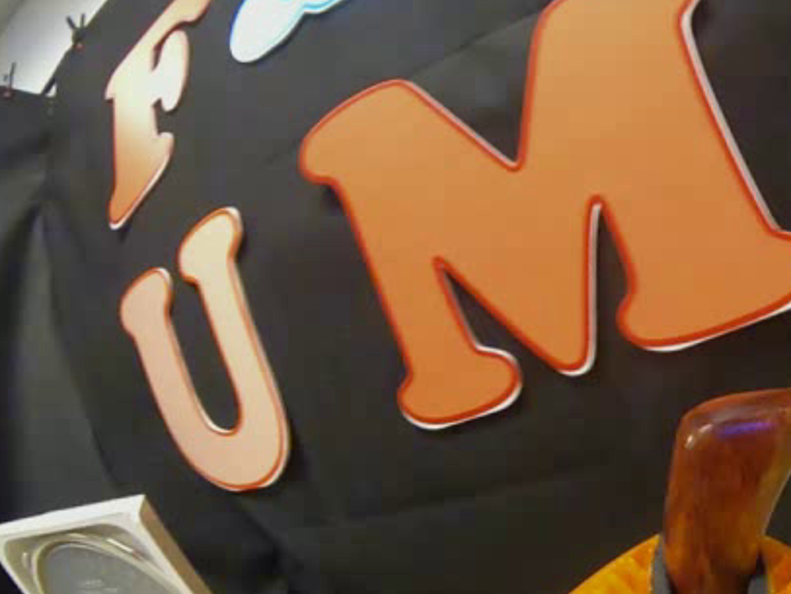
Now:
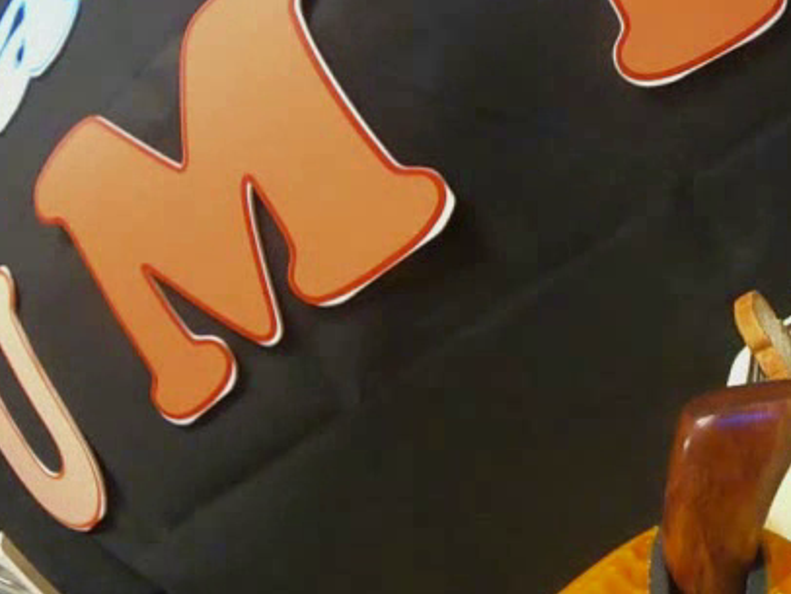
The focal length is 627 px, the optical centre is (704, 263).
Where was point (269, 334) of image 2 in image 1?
[576, 364]
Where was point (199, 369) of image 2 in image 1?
[473, 379]
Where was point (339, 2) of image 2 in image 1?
[730, 32]
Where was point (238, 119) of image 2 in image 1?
[599, 134]
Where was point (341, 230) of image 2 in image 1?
[695, 280]
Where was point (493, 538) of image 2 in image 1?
out of view
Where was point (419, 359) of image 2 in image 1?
hidden
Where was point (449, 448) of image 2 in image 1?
hidden
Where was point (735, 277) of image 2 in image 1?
out of view
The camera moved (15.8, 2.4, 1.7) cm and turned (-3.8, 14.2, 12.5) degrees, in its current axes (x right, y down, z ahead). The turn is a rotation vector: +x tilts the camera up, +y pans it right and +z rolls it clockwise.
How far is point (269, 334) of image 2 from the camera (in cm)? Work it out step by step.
In image 1: (576, 364)
Lens distortion: too large to triangulate
Estimated depth ~ 41.5 cm
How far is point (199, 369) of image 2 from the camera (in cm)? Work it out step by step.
In image 1: (473, 379)
Lens distortion: too large to triangulate
Estimated depth ~ 40.1 cm
